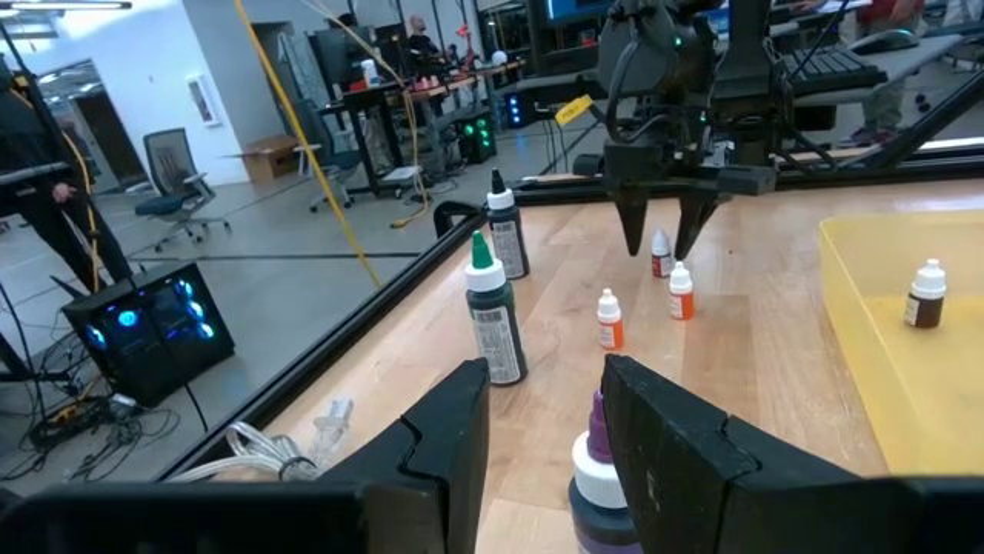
Input: In this image, is the purple bottle at pixel (597,460) less than 2 in from the tips of the fingers? Answer yes or no.
Output: No.
